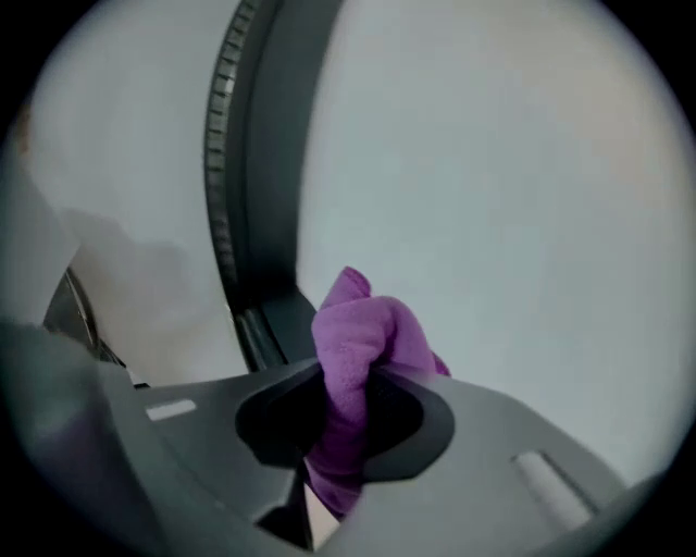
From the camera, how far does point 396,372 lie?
0.251 feet

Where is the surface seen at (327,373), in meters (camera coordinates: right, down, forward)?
(-0.012, 0.054, 0.082)

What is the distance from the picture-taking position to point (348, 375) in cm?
8.0

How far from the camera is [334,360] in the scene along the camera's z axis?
0.275ft

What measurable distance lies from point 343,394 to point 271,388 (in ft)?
0.13

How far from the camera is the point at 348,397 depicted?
7.8 cm

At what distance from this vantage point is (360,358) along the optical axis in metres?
0.09

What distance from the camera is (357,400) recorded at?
3.09 inches

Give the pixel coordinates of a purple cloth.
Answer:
(364, 348)

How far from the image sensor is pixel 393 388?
6.7 cm

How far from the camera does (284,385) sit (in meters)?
0.06

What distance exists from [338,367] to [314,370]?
0.51 inches

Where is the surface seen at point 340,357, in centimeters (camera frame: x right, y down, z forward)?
(-0.5, 4.4, 8.4)
